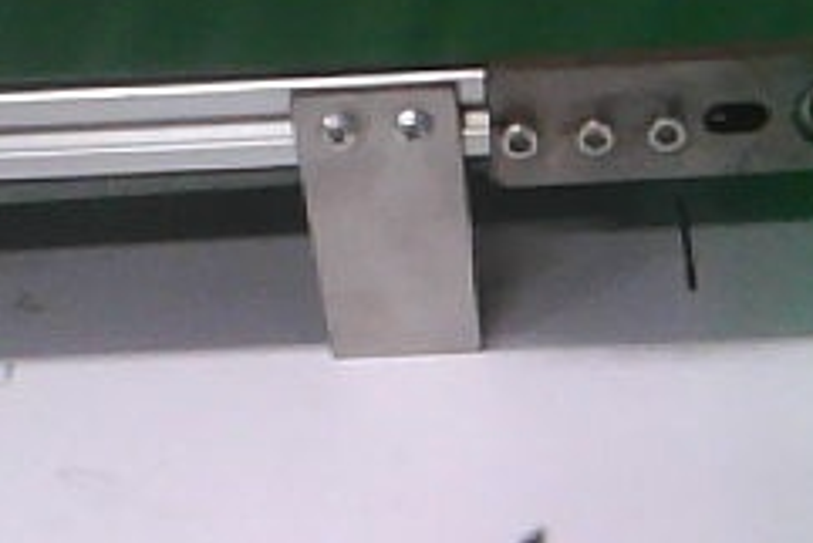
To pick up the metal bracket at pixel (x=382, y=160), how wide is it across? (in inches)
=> 1.3 in
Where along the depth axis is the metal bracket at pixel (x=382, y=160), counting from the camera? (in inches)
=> 13.2 in
